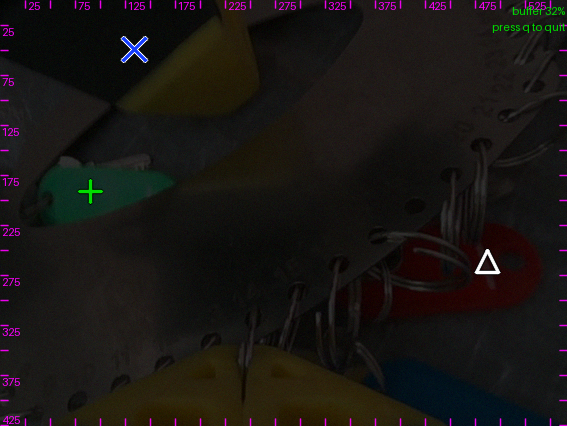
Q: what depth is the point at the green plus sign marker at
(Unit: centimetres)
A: 14.0
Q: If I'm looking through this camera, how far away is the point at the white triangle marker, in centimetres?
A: 12.4
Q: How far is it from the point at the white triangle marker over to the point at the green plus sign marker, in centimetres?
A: 10.3
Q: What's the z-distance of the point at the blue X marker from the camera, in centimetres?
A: 11.6
